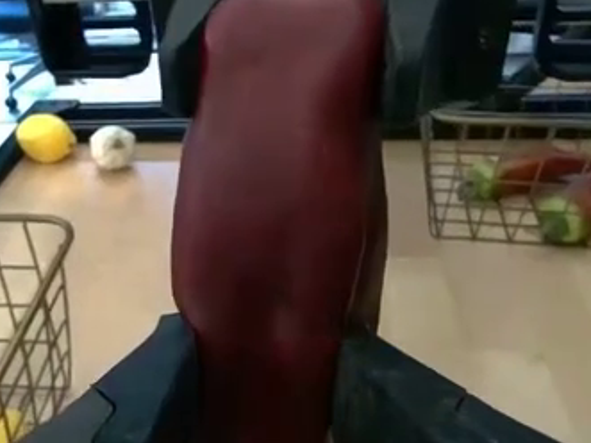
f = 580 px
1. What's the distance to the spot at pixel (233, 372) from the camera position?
Maybe 0.092 metres.
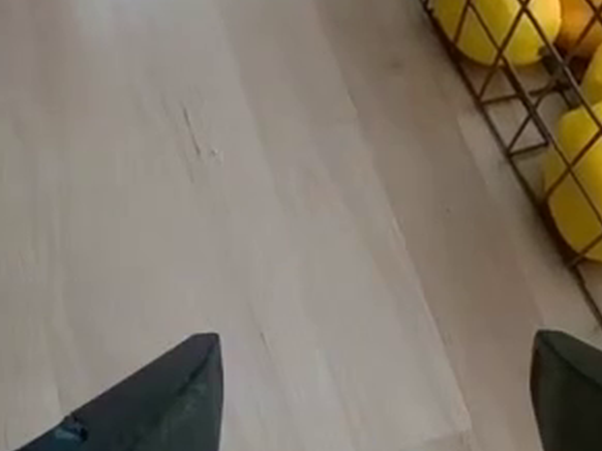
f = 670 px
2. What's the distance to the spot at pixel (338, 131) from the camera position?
Maybe 0.303 metres.
